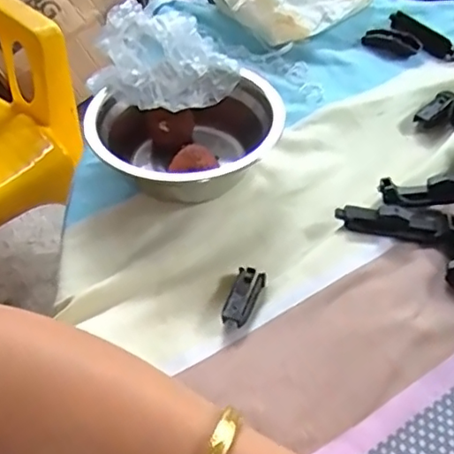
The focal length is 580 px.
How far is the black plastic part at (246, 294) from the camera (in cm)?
34.5
